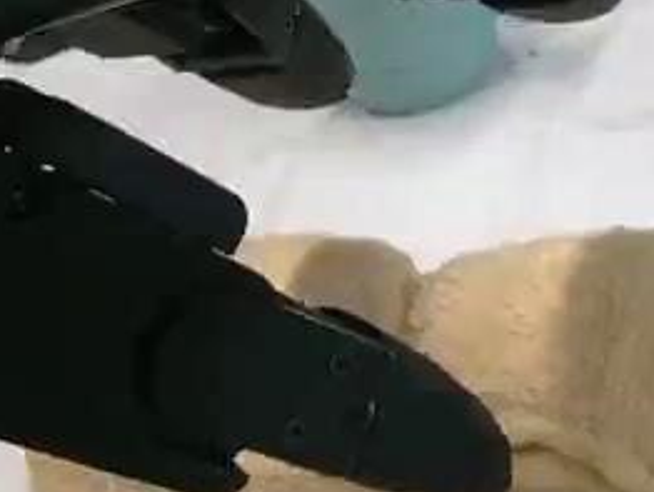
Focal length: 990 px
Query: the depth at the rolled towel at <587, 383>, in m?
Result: 0.185 m
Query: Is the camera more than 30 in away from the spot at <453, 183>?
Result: No
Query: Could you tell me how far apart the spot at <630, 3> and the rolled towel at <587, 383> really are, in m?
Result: 0.262 m
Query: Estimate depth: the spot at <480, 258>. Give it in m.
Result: 0.214 m
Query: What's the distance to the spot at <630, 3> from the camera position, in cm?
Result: 39.9 cm
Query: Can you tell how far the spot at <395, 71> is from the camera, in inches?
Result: 14.6 in
